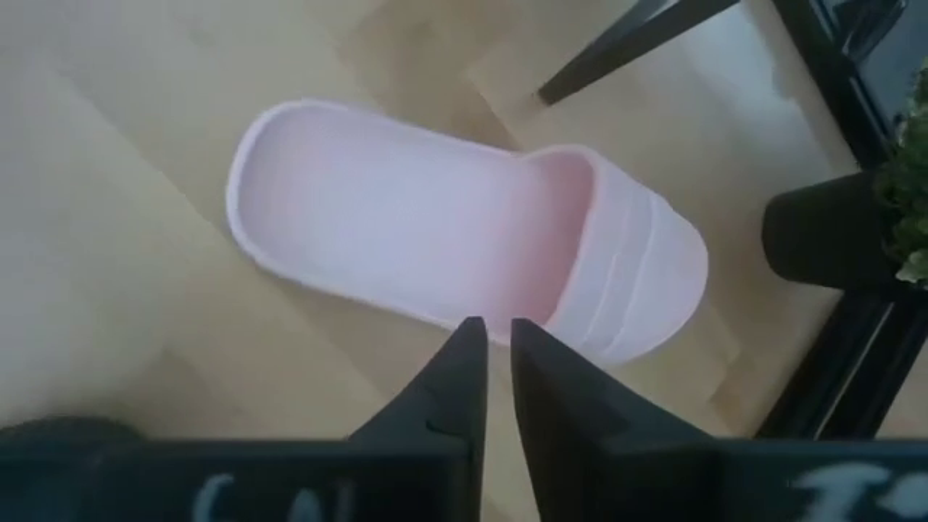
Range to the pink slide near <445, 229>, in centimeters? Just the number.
20.9

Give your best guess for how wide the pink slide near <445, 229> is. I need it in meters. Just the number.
0.083

